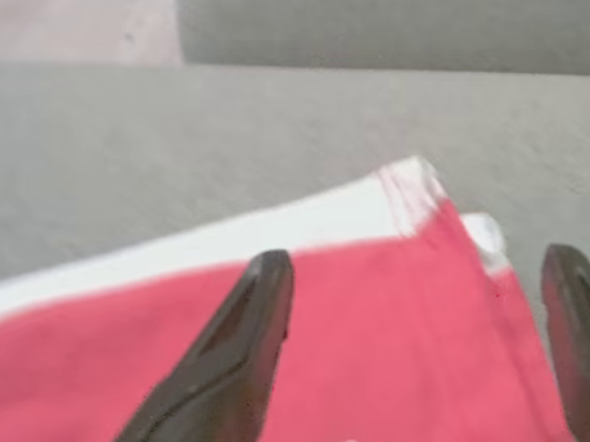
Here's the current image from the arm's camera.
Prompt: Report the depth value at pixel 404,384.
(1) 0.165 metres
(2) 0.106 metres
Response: 1

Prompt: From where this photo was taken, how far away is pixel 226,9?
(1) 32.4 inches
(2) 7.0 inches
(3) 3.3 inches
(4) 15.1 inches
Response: 4

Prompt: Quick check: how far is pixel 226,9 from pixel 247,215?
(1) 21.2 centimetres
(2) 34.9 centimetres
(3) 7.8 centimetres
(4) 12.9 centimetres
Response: 1

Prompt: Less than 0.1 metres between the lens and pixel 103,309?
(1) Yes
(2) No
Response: 2

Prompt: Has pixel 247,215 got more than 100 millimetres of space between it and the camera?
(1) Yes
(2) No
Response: 1

